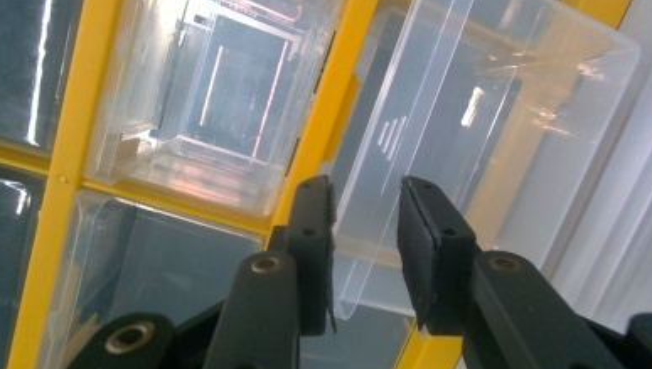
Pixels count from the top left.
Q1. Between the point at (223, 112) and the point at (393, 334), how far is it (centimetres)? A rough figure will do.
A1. Best guess: 16 centimetres.

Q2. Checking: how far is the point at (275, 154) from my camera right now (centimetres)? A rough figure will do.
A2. The camera is 18 centimetres from the point at (275, 154).

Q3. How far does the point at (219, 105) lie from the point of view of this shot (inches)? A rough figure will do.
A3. Close to 7 inches.

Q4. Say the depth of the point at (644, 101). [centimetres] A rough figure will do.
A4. Its depth is about 14 centimetres.

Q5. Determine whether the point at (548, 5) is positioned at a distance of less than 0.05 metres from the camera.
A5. No.

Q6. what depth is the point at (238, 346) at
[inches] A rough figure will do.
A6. It's about 2 inches away.

